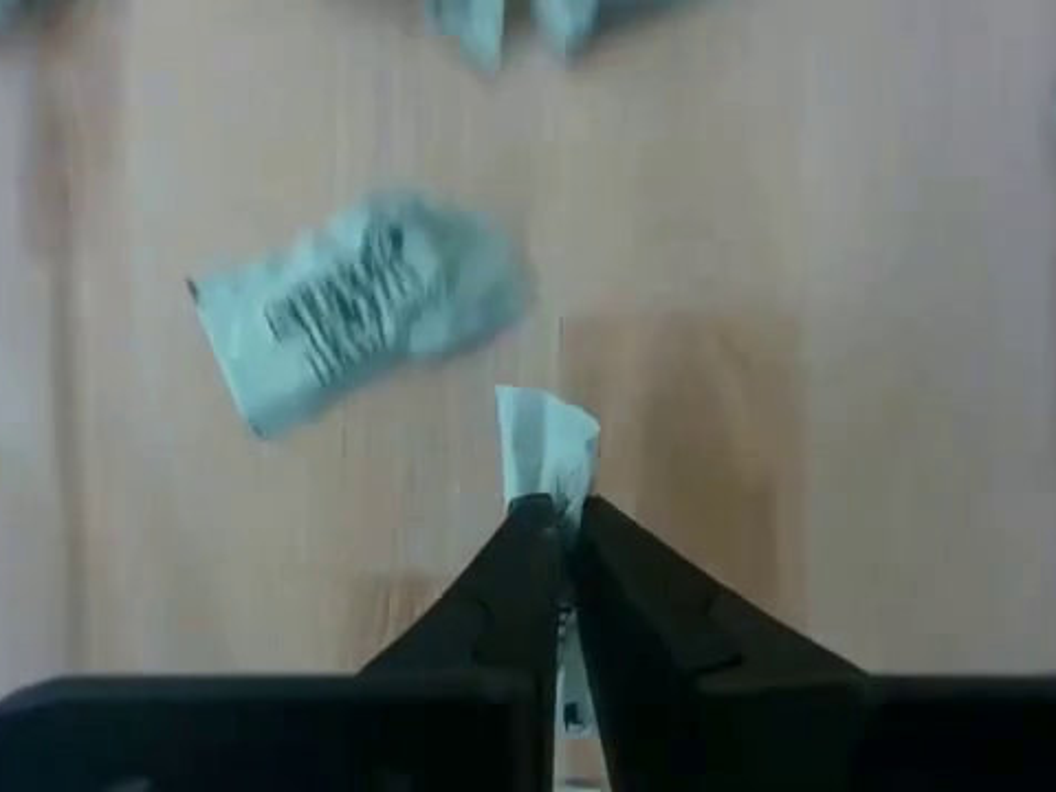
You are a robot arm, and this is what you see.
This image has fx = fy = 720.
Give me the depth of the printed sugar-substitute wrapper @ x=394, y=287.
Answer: 5.2 inches.
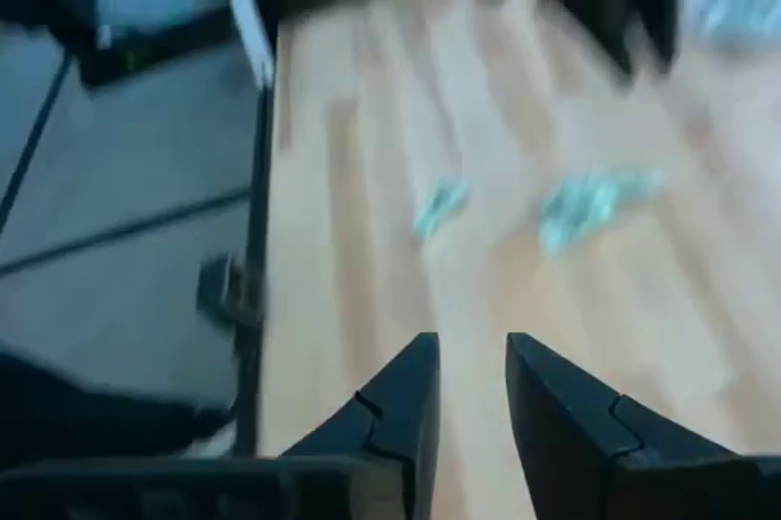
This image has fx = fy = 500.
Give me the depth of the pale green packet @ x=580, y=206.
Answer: 15.1 inches.
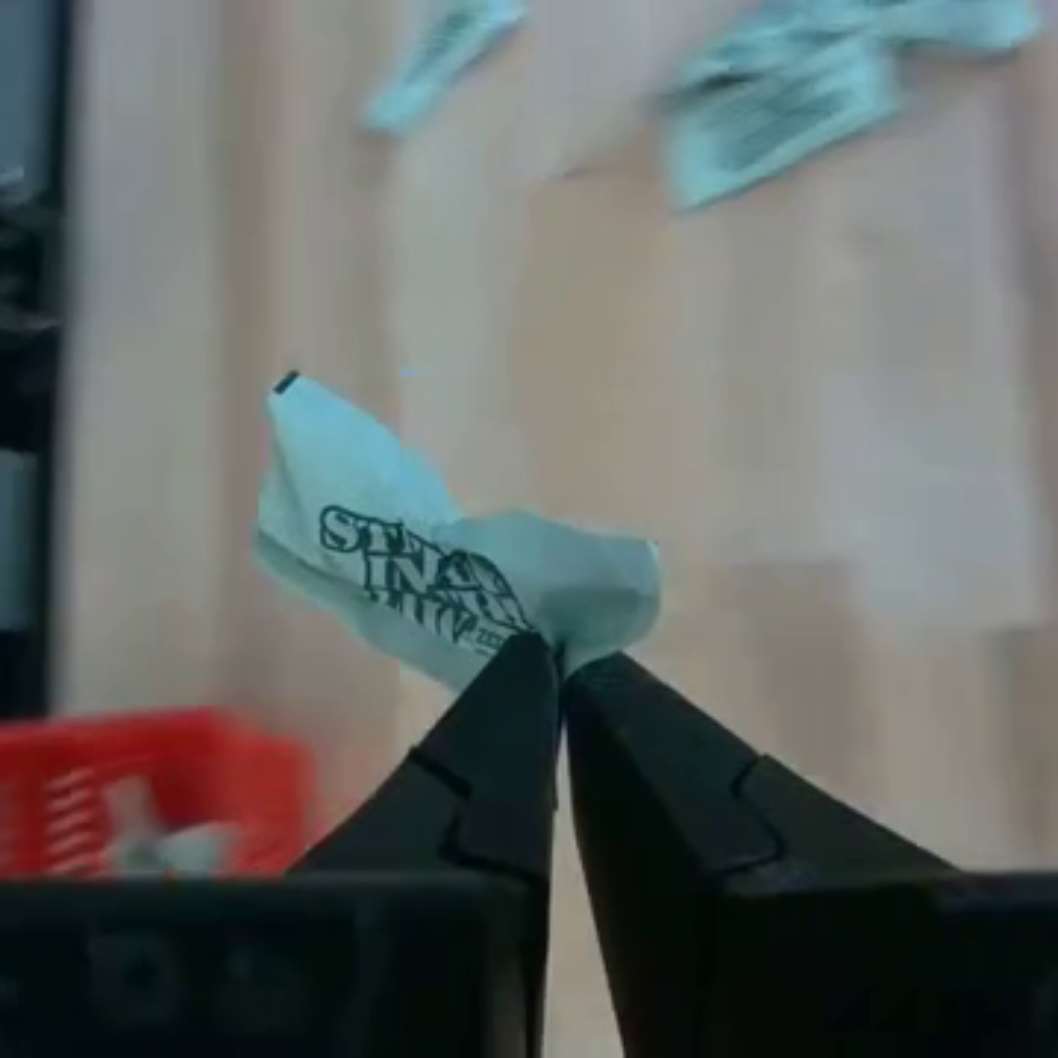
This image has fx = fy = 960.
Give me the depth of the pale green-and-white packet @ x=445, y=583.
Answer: 4.5 inches.
